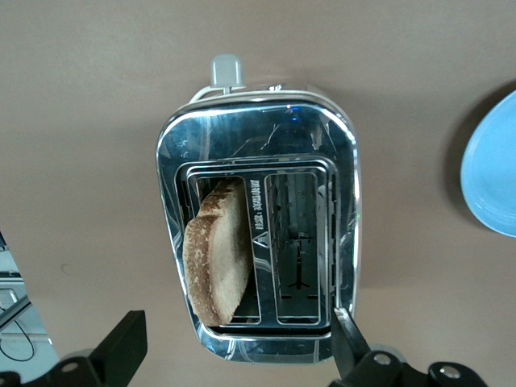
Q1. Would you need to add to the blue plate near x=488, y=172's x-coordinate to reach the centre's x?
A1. no

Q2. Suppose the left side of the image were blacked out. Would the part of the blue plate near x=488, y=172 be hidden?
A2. no

